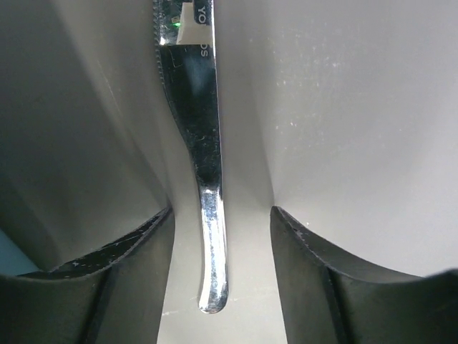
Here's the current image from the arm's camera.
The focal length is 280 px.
Operator: How far must I translate sideways so my jaws align with the knife, in metres?
Robot: 0.013 metres to the left.
Operator: Along the line the hand is pointing, how far ahead of the fingertips does the knife lie, in metres?
Robot: 0.028 metres.
